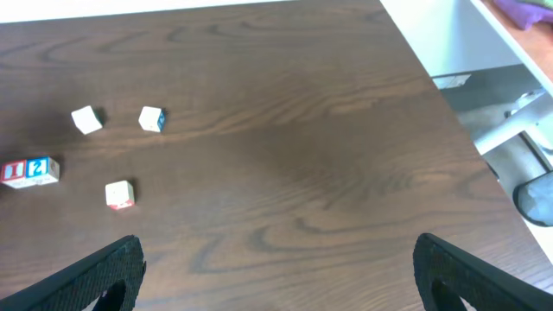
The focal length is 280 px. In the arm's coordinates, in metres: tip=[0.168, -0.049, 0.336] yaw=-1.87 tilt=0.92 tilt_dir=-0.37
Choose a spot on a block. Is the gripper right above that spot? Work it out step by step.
Block: pixel (119, 193)
Spot straight below the gripper: (250, 292)
Gap right in the picture ≈ -0.199 m
Gap up in the picture ≈ 0.127 m
Picture right, in the arm's axes = (cos(yaw), sin(yaw)) = (cos(-1.87), sin(-1.87)) = (-0.295, -0.956)
Picture up, in the arm's axes = (-sin(yaw), cos(yaw)) = (0.956, -0.295)
Move = gap right * picture right + gap up * picture up = -0.199 * (-0.295, -0.956) + 0.127 * (0.956, -0.295) = (0.180, 0.153) m
New position = tip + move = (0.168, -0.049) + (0.180, 0.153) = (0.348, 0.104) m
Distance to move = sqrt(0.180^2 + 0.153^2) = 0.236 m
Lined up (within 0.02 m)? 0.236 >= 0.02, so no
